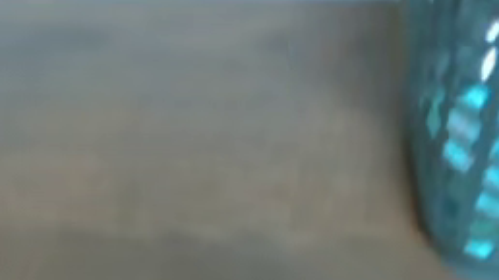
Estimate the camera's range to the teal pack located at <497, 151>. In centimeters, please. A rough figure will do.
32

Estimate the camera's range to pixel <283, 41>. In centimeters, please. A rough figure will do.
64

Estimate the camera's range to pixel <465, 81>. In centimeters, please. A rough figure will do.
32

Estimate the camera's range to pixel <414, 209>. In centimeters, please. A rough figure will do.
47

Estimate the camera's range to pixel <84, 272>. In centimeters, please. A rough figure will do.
44

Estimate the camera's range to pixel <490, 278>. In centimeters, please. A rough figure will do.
41

